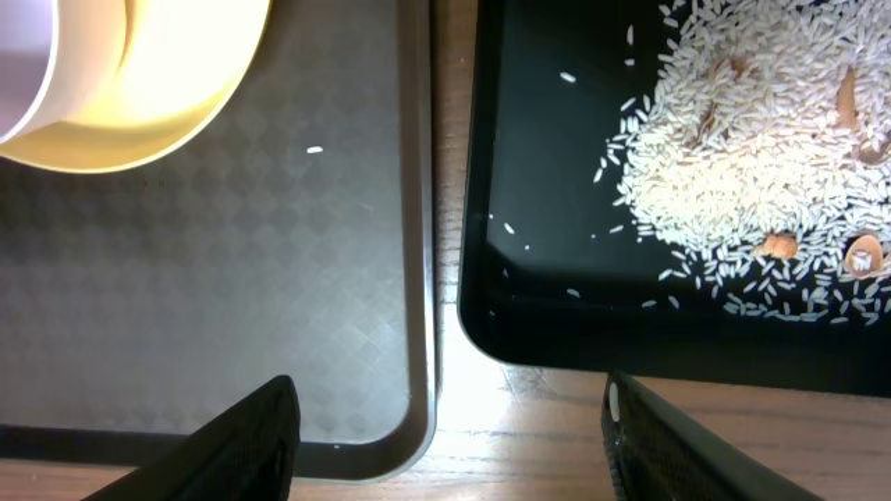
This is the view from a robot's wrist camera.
[request] For the black tray located at (546, 118), what's the left/right correction for the gripper in centimeters? Reply in plain English.
[reply] Best guess: 4.2 cm to the right.
[request] Up or down, and how much, to bring the fingers in line with the black tray located at (546, 118) in the wrist camera picture in centimeters? Reply in plain English.
[reply] About 4.3 cm up.
[request] Camera-to-black tray located at (546, 118) range in centimeters? Reply in plain English.
[reply] Maybe 18.5 cm.
